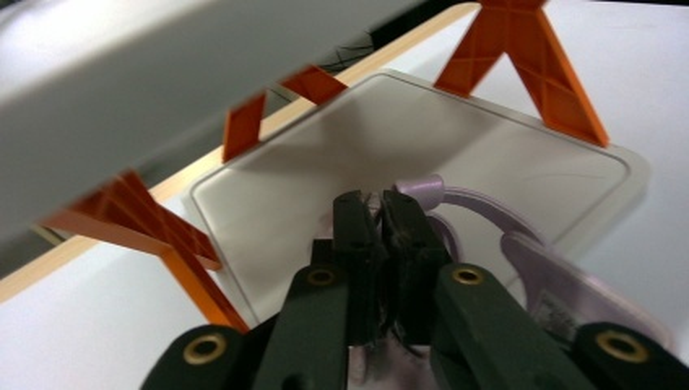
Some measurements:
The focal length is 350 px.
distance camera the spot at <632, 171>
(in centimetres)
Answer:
Looks like 20.1 centimetres.
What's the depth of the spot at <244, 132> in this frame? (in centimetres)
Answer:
Looks like 32.6 centimetres.
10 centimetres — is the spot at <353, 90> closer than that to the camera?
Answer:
no
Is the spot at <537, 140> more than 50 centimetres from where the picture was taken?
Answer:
no
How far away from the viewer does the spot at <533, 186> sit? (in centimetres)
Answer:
21.6 centimetres or so.
